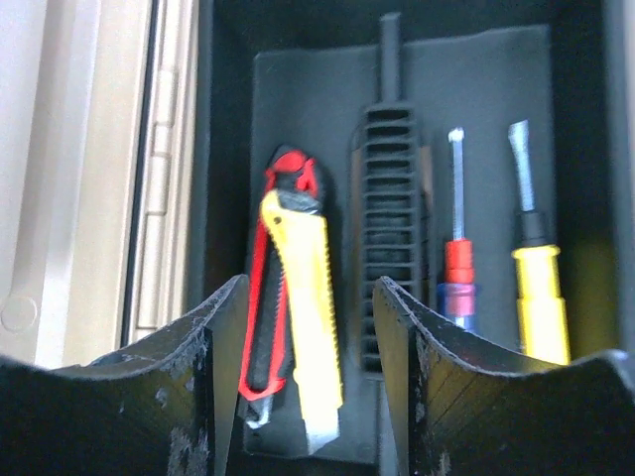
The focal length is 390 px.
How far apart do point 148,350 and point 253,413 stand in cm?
16.4

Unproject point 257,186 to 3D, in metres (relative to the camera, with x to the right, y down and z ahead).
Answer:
(-0.036, -0.033, 0.241)

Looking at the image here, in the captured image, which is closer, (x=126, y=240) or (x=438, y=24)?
(x=126, y=240)

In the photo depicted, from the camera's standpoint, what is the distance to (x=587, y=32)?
0.595 feet

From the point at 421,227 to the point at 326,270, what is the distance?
62 millimetres

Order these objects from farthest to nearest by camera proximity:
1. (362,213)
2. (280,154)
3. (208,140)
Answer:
1. (280,154)
2. (208,140)
3. (362,213)

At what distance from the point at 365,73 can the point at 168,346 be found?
0.204 m

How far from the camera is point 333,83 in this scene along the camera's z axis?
23.7 cm

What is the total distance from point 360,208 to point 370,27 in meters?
0.117

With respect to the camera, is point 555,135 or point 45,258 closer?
point 45,258

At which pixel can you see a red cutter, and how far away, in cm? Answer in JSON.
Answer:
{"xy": [260, 317], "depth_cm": 22.4}

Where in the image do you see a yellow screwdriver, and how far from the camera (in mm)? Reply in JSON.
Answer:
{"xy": [538, 292], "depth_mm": 190}

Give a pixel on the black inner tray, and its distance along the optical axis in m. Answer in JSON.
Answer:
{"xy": [476, 80], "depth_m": 0.219}

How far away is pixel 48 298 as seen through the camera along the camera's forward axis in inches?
7.14

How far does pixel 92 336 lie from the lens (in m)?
0.174

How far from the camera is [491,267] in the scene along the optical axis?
0.206 meters

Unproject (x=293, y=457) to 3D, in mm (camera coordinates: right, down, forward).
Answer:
(-13, 128, 226)

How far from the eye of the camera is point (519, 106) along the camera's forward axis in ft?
0.698

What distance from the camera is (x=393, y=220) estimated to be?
17.7 cm

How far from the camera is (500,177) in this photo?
211 mm

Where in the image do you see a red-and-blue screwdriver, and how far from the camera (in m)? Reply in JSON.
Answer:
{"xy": [456, 279], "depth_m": 0.196}

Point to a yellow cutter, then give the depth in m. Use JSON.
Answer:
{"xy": [303, 298], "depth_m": 0.213}
